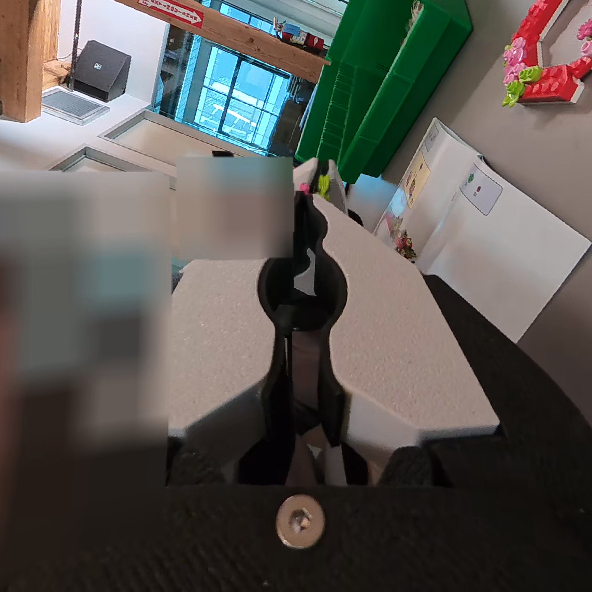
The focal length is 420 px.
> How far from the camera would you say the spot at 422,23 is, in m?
0.314 metres
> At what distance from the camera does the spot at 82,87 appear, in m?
3.940 metres
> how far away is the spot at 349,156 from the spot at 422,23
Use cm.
15.2 centimetres
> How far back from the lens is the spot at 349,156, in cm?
44.0 centimetres
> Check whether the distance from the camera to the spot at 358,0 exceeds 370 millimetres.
yes
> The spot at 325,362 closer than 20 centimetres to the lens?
yes
